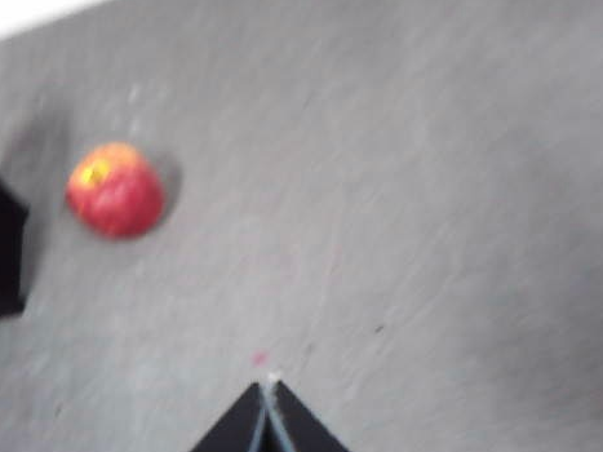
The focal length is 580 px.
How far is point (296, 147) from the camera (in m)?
0.52
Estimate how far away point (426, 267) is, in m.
0.43
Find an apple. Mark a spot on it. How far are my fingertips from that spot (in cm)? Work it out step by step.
Where the fingertips would meet: at (269, 395), depth ≈ 13.4 cm
Apple: at (114, 194), depth ≈ 45.7 cm
Ahead = object depth − fingertip depth = 45.7 − 13.4 = 32.3 cm
Right of the fingertips ≈ -12.2 cm
Down from the fingertips ≈ -9.6 cm
Total distance = √(ahead² + right² + down²) = √(32.3² + (-12.2)² + (-9.6)²) = 35.8 cm
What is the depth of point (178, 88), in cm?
59.2
